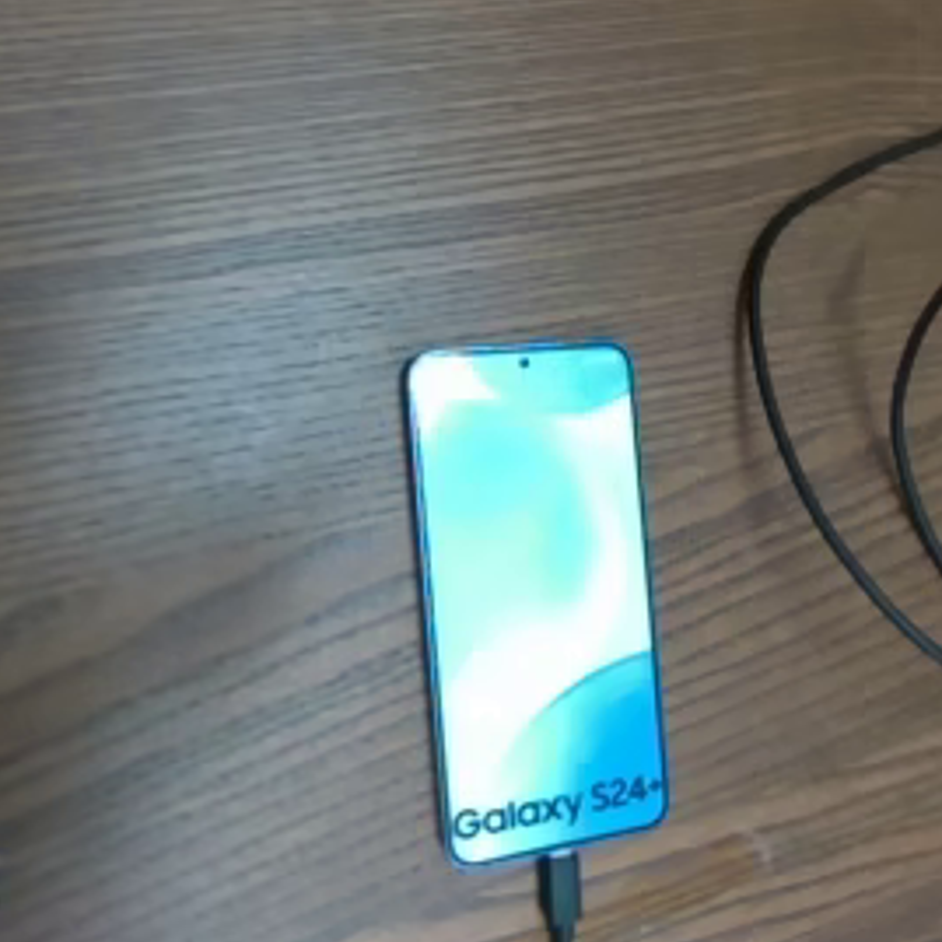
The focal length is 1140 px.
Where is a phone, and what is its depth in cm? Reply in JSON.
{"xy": [516, 407], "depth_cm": 35.9}
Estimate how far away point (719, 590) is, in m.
0.391
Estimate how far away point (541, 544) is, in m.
0.359
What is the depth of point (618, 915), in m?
0.370
